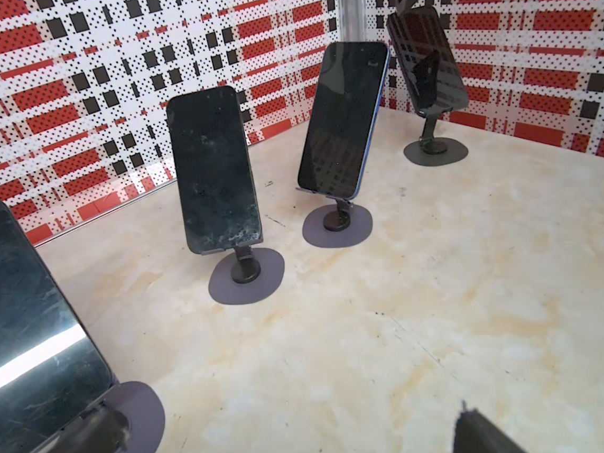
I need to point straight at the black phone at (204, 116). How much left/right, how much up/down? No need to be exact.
left 0.07 meters; up 0.03 meters
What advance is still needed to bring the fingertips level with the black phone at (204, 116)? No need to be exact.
approx. 0.29 meters
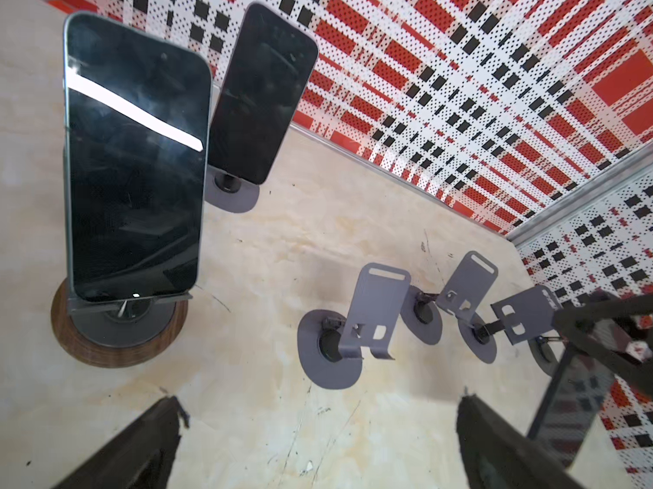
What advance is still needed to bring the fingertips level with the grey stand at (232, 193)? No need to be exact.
approx. 0.30 meters
